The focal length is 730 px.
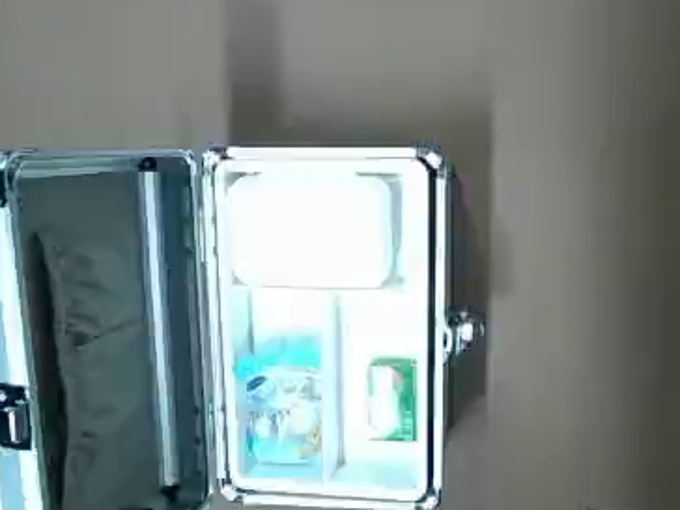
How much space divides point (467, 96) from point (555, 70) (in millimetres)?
70

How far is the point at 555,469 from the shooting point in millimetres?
596

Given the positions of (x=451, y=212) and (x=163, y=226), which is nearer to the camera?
(x=163, y=226)

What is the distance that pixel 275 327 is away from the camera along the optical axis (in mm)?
531

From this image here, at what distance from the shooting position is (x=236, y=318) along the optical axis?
0.52m

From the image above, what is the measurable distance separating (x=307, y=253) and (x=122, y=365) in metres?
0.14

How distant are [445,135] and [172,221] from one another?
22.1 cm

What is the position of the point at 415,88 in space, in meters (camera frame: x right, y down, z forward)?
(0.060, -0.130, 0.572)

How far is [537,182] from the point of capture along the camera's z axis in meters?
0.56

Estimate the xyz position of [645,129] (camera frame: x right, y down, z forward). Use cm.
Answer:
(23.6, -9.7, 54.4)

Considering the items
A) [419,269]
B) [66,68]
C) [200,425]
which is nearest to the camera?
[419,269]

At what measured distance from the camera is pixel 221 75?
1.965ft

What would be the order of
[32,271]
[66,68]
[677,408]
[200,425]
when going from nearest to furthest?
[32,271], [200,425], [677,408], [66,68]

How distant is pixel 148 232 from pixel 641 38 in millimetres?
386

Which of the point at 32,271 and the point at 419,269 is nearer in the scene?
the point at 32,271

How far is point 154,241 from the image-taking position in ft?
1.61

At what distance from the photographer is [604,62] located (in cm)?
54.2

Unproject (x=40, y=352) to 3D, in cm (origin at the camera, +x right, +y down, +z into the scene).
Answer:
(-15.6, 5.1, 39.5)

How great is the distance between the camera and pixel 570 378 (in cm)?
58.3

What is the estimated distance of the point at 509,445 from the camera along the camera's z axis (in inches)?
23.64

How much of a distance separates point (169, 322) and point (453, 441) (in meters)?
0.26

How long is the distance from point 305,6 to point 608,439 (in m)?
0.43

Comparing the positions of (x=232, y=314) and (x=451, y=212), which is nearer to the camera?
(x=232, y=314)
